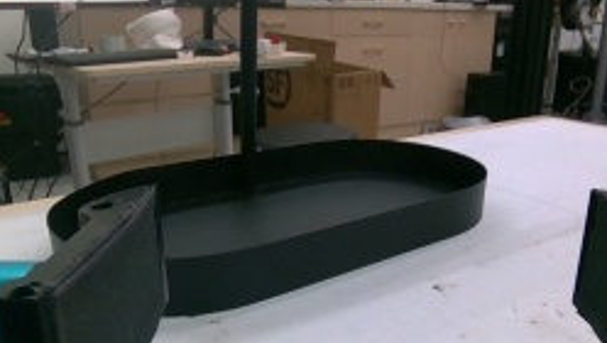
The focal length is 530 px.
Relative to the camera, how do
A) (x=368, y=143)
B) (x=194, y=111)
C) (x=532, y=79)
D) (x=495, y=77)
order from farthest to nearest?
(x=495, y=77) > (x=194, y=111) > (x=532, y=79) > (x=368, y=143)

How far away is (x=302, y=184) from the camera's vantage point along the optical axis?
1.418 ft

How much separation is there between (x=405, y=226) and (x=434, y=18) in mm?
3115

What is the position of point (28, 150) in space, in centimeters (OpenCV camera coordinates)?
(-128.4, -9.5, 251.3)

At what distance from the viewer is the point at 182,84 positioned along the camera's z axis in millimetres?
2104

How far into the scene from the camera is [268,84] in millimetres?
2528

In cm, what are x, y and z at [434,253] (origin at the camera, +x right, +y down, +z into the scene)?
(7.8, 4.9, 31.5)

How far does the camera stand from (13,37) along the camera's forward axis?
275.7 centimetres

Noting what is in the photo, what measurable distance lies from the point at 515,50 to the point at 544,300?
1361 millimetres

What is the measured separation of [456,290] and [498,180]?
0.208 m

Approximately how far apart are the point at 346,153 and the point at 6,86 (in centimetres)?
241.1

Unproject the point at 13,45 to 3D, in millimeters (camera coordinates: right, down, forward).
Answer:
(-1476, -640, 2761)

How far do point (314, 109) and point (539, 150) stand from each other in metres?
1.859

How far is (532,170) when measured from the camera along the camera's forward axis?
48.4 cm

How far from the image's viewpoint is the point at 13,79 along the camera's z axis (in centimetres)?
246.6

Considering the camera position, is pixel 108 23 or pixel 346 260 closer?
pixel 346 260

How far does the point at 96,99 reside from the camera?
6.942ft

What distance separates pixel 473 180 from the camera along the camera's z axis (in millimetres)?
390

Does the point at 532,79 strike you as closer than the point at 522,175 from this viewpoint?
No

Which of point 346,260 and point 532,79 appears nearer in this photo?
point 346,260

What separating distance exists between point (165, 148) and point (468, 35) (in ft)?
7.193

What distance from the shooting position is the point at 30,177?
2549 millimetres

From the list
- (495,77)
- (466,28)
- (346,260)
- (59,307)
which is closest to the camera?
(59,307)
